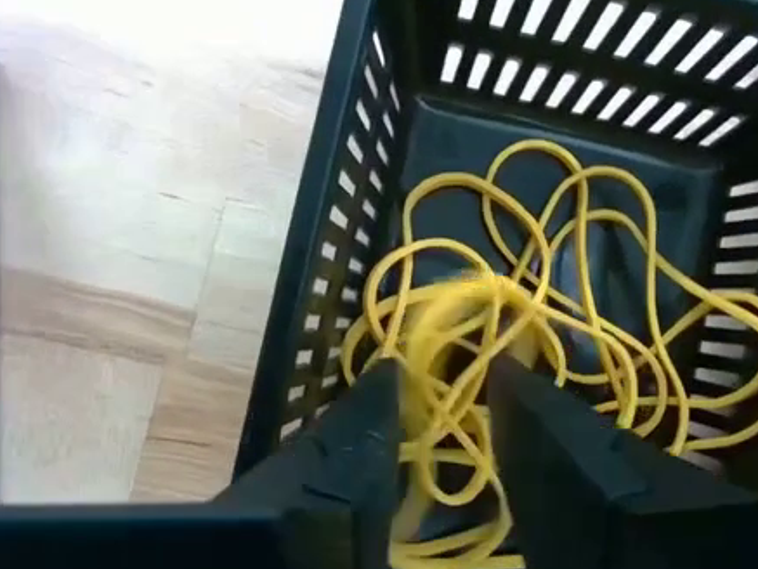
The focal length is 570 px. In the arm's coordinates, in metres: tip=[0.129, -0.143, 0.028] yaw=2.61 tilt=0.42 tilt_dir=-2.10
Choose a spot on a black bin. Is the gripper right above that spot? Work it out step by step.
Black bin: pixel (370, 141)
Where the gripper would land: (445, 377)
Offset right in the picture ~ -0.017 m
Offset up in the picture ~ 0.052 m
Picture right, in the arm's axes = (cos(yaw), sin(yaw)) = (cos(2.61), sin(2.61)) = (-0.862, 0.507)
Picture up, in the arm's axes = (-sin(yaw), cos(yaw)) = (-0.507, -0.862)
Move = offset right * picture right + offset up * picture up = -0.017 * (-0.862, 0.507) + 0.052 * (-0.507, -0.862) = (-0.012, -0.053) m
Target = tip + move = (0.129, -0.143) + (-0.012, -0.053) = (0.117, -0.196) m
Length of the move = sqrt((-0.012)**2 + (-0.053)**2) = 0.054 m
Lined up (within 0.02 m)? 0.054 >= 0.02, so no
